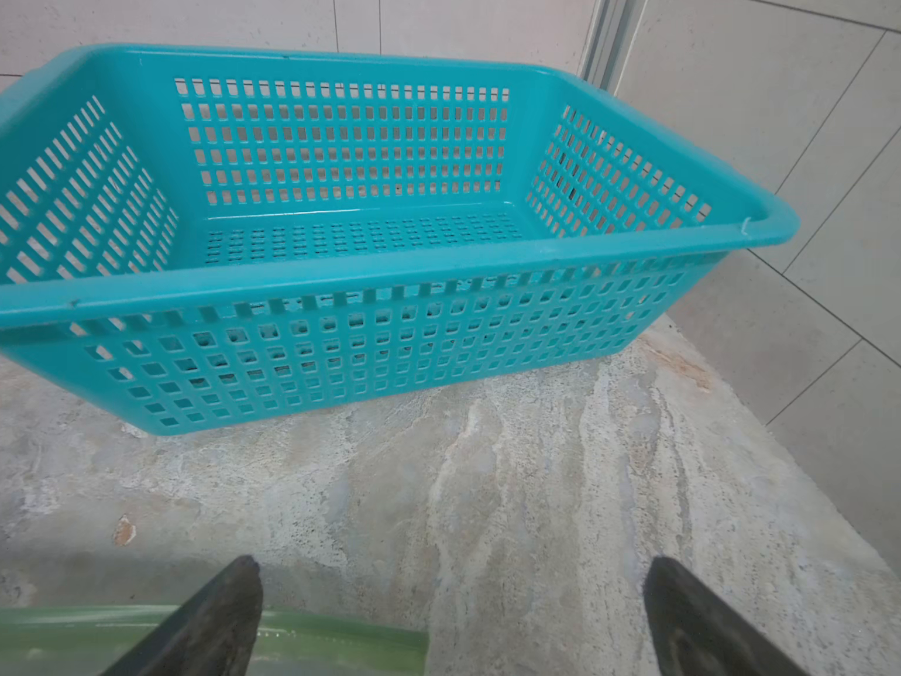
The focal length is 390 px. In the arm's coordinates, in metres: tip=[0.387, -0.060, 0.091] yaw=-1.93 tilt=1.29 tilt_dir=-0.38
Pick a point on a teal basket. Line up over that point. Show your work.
Teal basket: at (233, 236)
Going straight down, the gripper lands at: (438, 660)
Offset right in the picture ≈ -0.176 m
Offset up in the picture ≈ 0.255 m
Picture right, in the arm's axes = (cos(yaw), sin(yaw)) = (cos(-1.93), sin(-1.93)) = (-0.352, -0.936)
Picture up, in the arm's axes = (-sin(yaw), cos(yaw)) = (0.936, -0.352)
Move = offset right × picture right + offset up × picture up = -0.176 × (-0.352, -0.936) + 0.255 × (0.936, -0.352) = (0.301, 0.075) m
Goal = tip + move = (0.387, -0.060) + (0.301, 0.075) = (0.688, 0.015) m
Distance to move = √(0.301² + 0.075²) = 0.310 m
Lined up to begin with (within 0.02 m)? 0.310 ≥ 0.02, so no
